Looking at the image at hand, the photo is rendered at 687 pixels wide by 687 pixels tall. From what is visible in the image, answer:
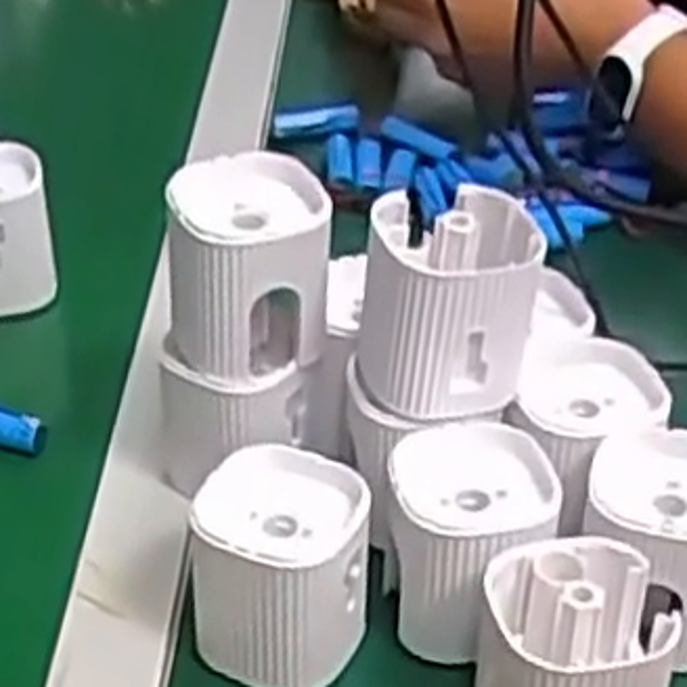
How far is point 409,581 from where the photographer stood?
493mm

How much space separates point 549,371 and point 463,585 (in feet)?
0.367

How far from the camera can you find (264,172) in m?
0.558

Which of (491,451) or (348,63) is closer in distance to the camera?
(491,451)

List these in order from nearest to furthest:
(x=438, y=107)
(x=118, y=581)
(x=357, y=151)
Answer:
(x=118, y=581)
(x=357, y=151)
(x=438, y=107)

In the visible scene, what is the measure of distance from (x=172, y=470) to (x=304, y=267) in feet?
0.398

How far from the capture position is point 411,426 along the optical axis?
1.714 feet

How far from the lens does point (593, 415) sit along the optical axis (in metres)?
0.552

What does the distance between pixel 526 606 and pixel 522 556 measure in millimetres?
17

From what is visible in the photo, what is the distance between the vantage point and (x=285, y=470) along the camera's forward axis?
0.507 metres

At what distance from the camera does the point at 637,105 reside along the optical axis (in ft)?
2.544

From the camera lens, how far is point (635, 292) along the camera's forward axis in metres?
0.689

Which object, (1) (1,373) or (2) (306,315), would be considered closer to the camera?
(2) (306,315)

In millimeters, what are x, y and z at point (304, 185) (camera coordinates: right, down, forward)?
(-15, -58, 550)

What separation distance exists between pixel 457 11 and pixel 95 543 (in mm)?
363

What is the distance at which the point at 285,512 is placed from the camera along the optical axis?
0.497 m

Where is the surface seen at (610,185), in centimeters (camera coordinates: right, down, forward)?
(14.0, -8.3, 79.1)

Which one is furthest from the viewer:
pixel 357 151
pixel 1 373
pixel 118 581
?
pixel 357 151

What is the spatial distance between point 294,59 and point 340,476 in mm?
585

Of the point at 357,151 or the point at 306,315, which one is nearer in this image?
the point at 306,315

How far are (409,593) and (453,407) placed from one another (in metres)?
0.070

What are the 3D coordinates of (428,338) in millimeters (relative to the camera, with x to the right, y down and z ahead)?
(29, -2, 505)

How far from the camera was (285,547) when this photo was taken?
1.613 ft
